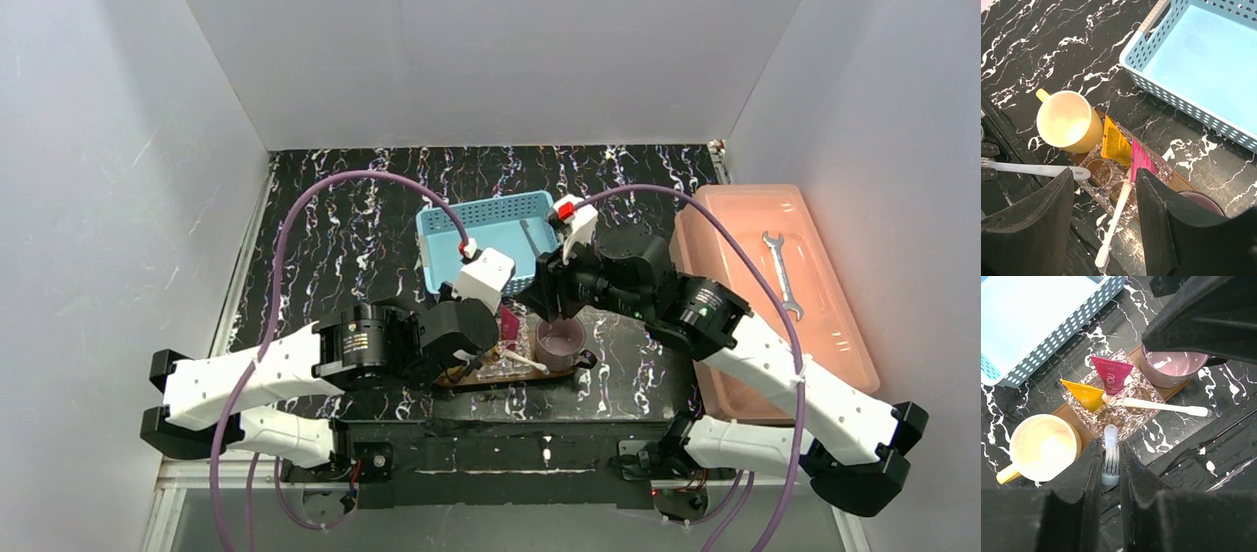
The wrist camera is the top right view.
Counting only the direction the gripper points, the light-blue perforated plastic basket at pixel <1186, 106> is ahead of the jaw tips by 207 millimeters.
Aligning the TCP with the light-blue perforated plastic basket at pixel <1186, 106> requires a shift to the right.
